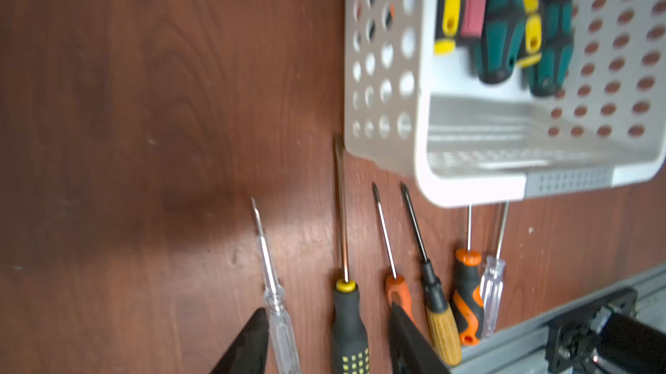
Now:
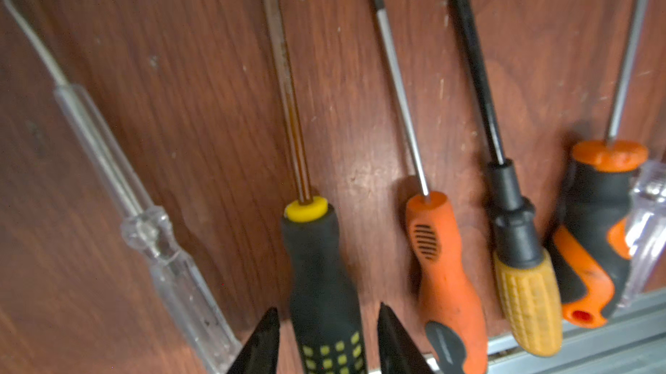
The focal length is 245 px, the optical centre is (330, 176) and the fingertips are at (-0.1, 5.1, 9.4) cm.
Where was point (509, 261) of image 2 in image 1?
[433, 309]
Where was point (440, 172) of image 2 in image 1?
[400, 265]
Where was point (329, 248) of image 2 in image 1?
[355, 305]
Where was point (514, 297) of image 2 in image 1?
[437, 330]
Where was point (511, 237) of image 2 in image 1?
[432, 297]
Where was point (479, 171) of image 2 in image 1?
[417, 263]
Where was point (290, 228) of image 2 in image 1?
[339, 295]
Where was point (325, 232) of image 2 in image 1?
[353, 297]
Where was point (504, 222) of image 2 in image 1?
[429, 289]
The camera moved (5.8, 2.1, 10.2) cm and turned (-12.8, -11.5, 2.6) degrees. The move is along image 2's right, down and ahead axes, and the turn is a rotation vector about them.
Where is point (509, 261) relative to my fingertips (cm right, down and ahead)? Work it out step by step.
Match in image 1: (433, 309)
Lens distortion: small
With the camera's turn undone = (433, 309) rotated by (12.8, 11.5, -2.6) degrees = (489, 249)
Disparity in x = 489 - 509 = -20 px
Pixels from centre = 489 - 330 = 159 px
Depth = (focal length · move right - pixels from centre · move ahead) / disparity = (245 · 5.8 - 159 · 10.2) / (-20) = (1421 - 1621.8) / (-20) = -200.8 / (-20) = 10.0 cm
Right of the camera ≈ 7.4 cm
Down from the camera ≈ 3.2 cm
Offset = (right, down, depth) - fingertips = (7.4, 3.2, 10.0) - (-0.1, 5.1, 9.4) = (7.5, -1.9, 0.6) cm
Between the fingers? no
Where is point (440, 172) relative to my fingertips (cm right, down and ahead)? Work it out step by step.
Match in image 1: (400, 265)
Lens distortion: small, but non-square pixels can throw off triangulation
Depth ≈ 9.7 cm
Right of the camera = (x - centre x) · depth / focal length = (440 - 330) · 9.7 / 245 = 4.4 cm
Down from the camera = (y - centre y) · depth / focal length = (172 - 176) · 9.7 / 245 = -0.2 cm
Offset = (right, down, depth) - fingertips = (4.4, -0.2, 9.7) - (-0.1, 5.1, 9.4) = (4.5, -5.3, 0.3) cm
Between the fingers? no
